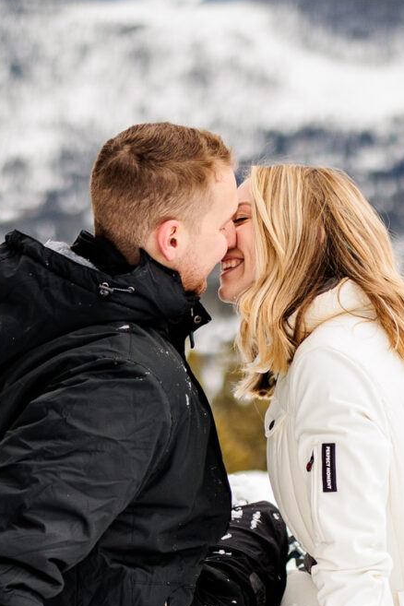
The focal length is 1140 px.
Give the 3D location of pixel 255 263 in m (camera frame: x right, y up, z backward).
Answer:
(0.13, 0.10, -2.75)

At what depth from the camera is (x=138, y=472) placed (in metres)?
2.17

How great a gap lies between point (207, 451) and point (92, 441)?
1.31 ft

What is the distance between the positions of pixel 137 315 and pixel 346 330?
1.45ft

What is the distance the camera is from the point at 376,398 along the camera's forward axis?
91.8 inches

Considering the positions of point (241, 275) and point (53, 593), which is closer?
point (53, 593)

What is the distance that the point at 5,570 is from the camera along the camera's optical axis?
2.01m

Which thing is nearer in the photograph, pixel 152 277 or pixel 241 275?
pixel 152 277

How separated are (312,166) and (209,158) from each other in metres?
0.27

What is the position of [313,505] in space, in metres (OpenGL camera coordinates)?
(0.22, -0.40, -2.28)

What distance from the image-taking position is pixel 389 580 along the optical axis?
2461 millimetres

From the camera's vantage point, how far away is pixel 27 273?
2317 mm

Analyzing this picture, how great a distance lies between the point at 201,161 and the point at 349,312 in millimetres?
454

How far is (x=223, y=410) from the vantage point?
107 ft

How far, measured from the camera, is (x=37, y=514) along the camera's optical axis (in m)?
2.04

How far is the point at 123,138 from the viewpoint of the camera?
249cm

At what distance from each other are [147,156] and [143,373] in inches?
19.5

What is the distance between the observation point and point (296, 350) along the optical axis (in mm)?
2475

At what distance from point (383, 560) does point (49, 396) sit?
0.73 m

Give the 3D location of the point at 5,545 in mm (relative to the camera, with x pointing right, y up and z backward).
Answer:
(-342, -424, -2006)
